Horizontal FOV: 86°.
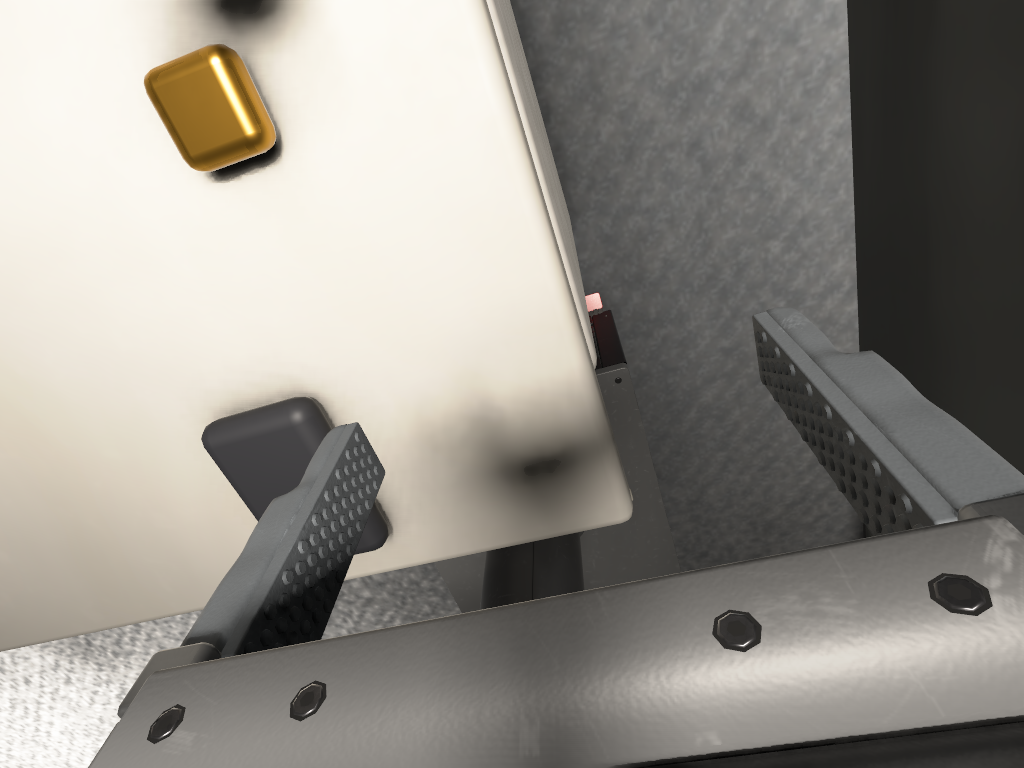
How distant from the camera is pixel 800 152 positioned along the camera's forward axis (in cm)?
96.5

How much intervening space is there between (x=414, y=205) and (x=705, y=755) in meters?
0.310

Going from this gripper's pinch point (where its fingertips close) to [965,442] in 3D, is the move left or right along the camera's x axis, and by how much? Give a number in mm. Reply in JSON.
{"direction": "right", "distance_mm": 58}

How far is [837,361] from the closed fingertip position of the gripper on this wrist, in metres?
0.071

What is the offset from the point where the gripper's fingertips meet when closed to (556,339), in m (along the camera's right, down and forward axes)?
(0.018, -0.033, 0.201)

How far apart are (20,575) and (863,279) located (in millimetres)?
723

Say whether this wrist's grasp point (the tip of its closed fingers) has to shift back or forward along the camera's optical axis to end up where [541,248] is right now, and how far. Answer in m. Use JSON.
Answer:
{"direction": "forward", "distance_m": 0.173}

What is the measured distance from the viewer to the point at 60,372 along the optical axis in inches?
15.18

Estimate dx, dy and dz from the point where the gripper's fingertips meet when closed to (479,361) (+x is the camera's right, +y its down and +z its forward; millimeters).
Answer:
(-33, -20, 211)

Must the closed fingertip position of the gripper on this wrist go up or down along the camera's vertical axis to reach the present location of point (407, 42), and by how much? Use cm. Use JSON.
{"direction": "up", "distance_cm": 17.8}

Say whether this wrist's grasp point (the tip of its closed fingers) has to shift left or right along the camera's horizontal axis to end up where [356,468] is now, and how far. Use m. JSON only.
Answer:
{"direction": "left", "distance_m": 0.054}

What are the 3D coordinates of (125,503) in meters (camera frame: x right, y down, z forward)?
(-0.313, 0.097, 0.444)

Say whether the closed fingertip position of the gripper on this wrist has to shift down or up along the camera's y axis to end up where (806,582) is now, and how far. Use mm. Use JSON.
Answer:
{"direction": "down", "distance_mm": 16}

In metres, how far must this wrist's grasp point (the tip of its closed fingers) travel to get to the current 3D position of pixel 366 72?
0.230

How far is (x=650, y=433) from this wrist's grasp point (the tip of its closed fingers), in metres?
1.162

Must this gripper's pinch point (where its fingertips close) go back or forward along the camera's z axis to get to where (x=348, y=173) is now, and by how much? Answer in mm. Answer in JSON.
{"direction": "forward", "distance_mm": 157}

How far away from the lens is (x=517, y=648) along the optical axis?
6.3 cm

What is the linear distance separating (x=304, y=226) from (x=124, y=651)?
6.815ft

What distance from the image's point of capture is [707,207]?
101.8 cm

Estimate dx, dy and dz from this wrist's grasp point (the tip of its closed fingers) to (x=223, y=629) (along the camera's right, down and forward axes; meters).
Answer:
(-0.064, 0.040, -0.054)
